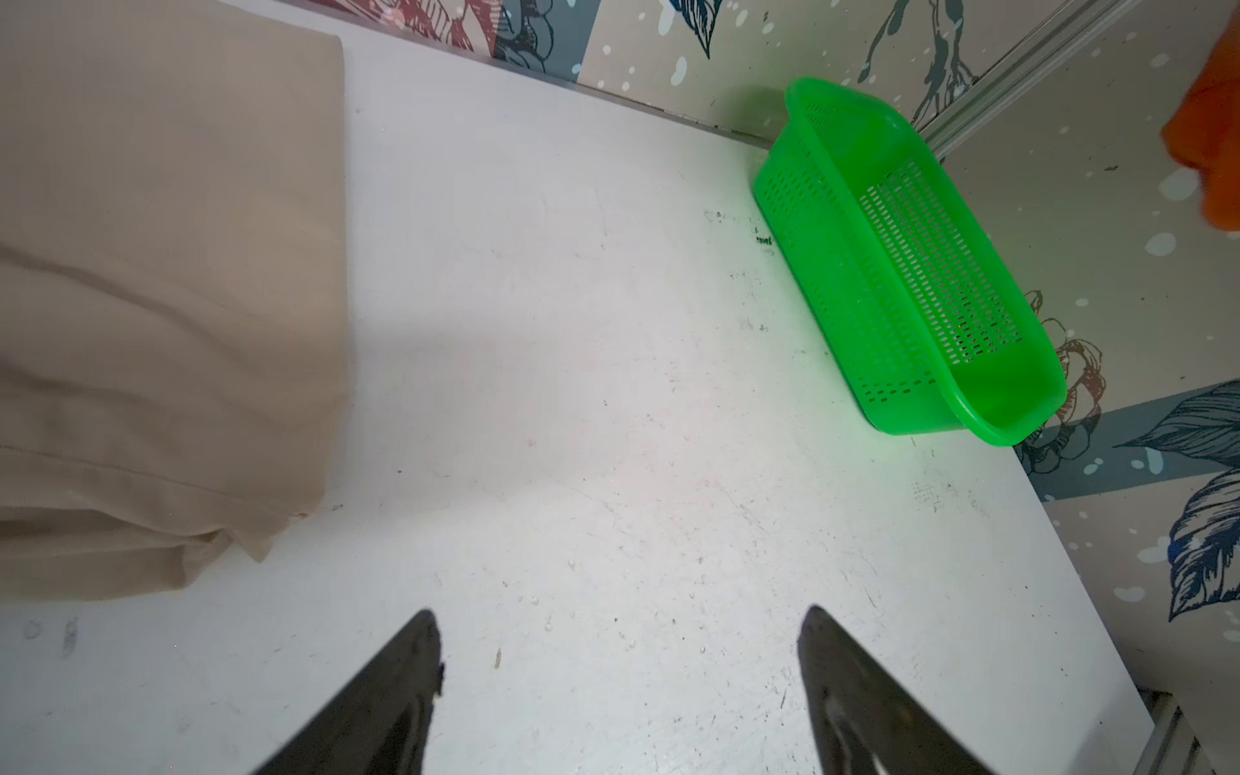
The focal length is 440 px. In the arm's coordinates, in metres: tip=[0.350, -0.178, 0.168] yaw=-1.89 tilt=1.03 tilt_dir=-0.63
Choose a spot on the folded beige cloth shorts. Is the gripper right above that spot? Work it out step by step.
Folded beige cloth shorts: at (168, 302)
Going straight down, the gripper lands at: (470, 630)
Offset right in the picture ≈ -0.154 m
Offset up in the picture ≈ 0.123 m
Picture right, in the arm's axes = (cos(yaw), sin(yaw)) = (cos(-1.89), sin(-1.89)) = (-0.314, -0.949)
Picture up, in the arm's axes = (-sin(yaw), cos(yaw)) = (0.949, -0.314)
Move = offset right × picture right + offset up × picture up = -0.154 × (-0.314, -0.949) + 0.123 × (0.949, -0.314) = (0.165, 0.108) m
New position = tip + move = (0.350, -0.178) + (0.165, 0.108) = (0.515, -0.070) m
Distance to move = √(0.165² + 0.108²) = 0.197 m
Lined up (within 0.02 m)? 0.197 ≥ 0.02, so no
